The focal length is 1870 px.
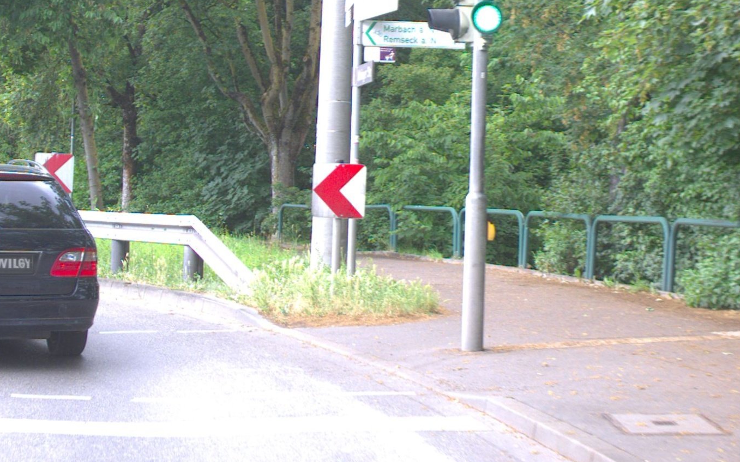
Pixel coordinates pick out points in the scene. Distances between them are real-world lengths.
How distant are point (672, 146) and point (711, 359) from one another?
28.8 feet

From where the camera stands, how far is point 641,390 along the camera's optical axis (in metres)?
11.9

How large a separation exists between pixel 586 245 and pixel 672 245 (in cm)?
231

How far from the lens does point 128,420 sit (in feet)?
36.4

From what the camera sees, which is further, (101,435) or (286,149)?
(286,149)

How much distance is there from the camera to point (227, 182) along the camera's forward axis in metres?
43.2

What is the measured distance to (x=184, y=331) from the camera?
630 inches

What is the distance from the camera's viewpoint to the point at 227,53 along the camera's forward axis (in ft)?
133

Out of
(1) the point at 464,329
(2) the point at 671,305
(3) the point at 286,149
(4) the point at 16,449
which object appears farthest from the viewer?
(3) the point at 286,149

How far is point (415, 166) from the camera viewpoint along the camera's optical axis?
34.6m

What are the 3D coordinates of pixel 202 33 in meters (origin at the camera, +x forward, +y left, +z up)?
(44.19, 3.97, 4.66)

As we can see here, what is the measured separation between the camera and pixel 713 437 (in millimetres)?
9907

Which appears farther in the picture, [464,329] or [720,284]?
[720,284]

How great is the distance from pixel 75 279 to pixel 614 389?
372 cm

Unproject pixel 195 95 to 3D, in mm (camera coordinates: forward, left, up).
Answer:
(43944, 4108, 3179)

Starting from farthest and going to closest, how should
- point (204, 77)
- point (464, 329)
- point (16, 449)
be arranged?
point (204, 77) → point (464, 329) → point (16, 449)

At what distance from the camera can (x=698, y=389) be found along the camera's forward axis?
39.1 ft

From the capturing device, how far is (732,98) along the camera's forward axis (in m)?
17.5

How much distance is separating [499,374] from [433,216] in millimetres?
19139

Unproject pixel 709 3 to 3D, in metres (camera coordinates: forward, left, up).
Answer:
(17.98, -3.26, 2.17)

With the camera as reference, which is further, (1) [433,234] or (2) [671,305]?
(1) [433,234]

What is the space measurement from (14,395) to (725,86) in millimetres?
8395

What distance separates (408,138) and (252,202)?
1113 cm
